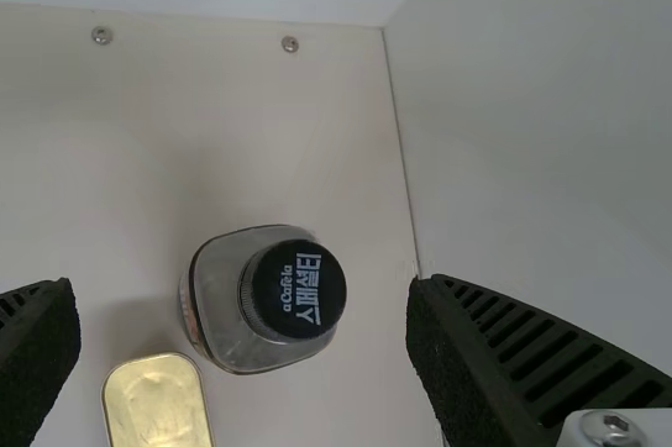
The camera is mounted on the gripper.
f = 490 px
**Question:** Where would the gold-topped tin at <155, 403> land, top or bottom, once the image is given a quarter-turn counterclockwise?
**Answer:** Bottom

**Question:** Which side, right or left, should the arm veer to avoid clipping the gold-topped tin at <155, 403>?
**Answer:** Right

